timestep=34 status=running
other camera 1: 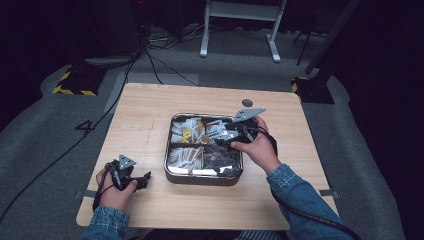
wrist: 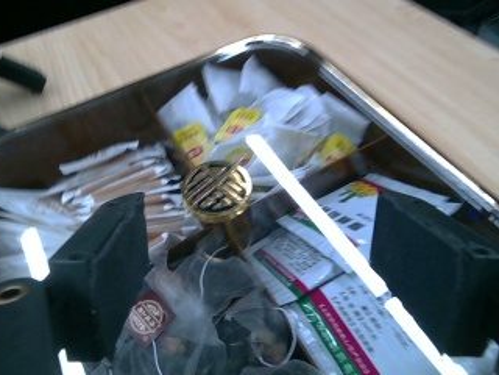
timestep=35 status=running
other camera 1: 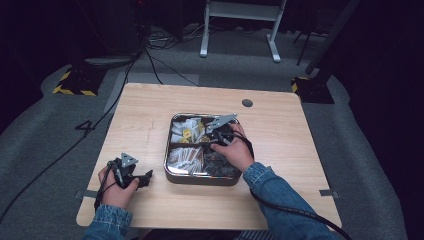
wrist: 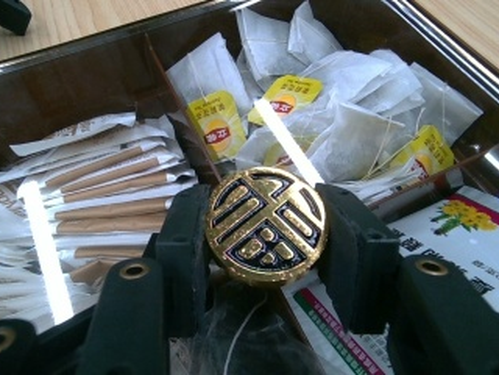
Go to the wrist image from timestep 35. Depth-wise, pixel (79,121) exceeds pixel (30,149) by 3.0cm.
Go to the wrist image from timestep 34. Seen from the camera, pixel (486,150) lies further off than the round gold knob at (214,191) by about 12.2cm.
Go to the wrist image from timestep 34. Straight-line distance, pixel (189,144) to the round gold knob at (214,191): 8.9cm.
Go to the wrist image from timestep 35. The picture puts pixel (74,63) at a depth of 15.7cm.
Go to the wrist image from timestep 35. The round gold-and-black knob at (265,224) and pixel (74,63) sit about 13.0cm from each other.
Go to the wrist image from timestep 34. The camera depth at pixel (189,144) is 23.9cm.
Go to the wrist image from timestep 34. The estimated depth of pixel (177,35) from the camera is 38.1cm.
